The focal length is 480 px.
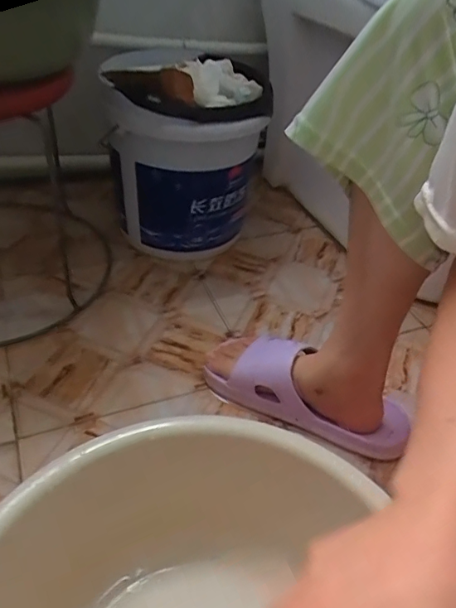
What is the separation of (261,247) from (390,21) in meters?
0.526

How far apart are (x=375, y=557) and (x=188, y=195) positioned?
57.2 centimetres

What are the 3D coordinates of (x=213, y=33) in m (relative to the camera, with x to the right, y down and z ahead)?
(-0.027, -0.506, 0.891)

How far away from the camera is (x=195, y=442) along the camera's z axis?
423 mm

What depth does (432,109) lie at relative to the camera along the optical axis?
34.7cm

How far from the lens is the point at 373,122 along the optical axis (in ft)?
1.257

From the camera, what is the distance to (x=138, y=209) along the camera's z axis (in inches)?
29.66

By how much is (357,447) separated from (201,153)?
1.425ft

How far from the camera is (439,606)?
0.723 ft

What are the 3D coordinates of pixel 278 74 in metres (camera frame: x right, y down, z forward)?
(0.092, -0.421, 0.872)

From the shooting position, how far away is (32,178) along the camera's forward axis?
3.116 feet

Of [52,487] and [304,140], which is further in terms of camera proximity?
[304,140]

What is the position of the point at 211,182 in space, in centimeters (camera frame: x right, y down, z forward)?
(-2.4, -18.1, 71.2)

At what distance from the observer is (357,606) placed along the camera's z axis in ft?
0.749

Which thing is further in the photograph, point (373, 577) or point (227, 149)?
point (227, 149)

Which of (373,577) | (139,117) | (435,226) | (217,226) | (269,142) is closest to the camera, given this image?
(373,577)

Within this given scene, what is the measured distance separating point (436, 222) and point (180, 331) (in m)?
0.423

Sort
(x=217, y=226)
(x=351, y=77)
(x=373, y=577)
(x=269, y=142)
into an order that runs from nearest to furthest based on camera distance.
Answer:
(x=373, y=577) < (x=351, y=77) < (x=217, y=226) < (x=269, y=142)

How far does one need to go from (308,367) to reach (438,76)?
0.315 meters

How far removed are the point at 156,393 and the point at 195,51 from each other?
63.9cm

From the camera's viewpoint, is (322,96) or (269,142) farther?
(269,142)

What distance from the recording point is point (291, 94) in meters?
0.889

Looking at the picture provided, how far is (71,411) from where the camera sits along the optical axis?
22.23 inches
